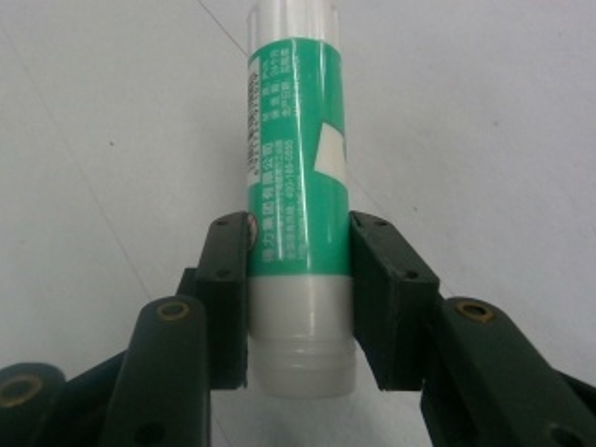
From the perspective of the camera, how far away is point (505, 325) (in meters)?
0.070

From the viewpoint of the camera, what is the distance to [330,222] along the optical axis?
9.1 cm

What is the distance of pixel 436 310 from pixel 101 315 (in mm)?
126

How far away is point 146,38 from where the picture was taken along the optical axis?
19.6 centimetres

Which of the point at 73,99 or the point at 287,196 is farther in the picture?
the point at 73,99

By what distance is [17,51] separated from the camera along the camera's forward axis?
0.197 metres

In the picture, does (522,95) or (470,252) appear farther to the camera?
(522,95)

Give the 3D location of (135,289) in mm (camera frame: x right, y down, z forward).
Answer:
(-63, 26, 152)

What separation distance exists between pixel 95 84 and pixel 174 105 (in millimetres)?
44

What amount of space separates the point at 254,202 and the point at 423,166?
94 millimetres

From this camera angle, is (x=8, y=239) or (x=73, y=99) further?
(x=73, y=99)

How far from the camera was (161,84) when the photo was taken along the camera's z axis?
186 millimetres

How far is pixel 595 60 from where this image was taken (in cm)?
17.8

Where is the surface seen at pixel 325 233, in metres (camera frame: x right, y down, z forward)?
(0.006, 0.002, 0.090)

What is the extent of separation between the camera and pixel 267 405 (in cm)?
13.8

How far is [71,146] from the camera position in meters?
0.176

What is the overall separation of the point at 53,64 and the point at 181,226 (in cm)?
11.7

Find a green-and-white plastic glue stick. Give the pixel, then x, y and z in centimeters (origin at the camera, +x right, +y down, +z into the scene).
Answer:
(297, 187), at (0.0, -0.8, 9.0)
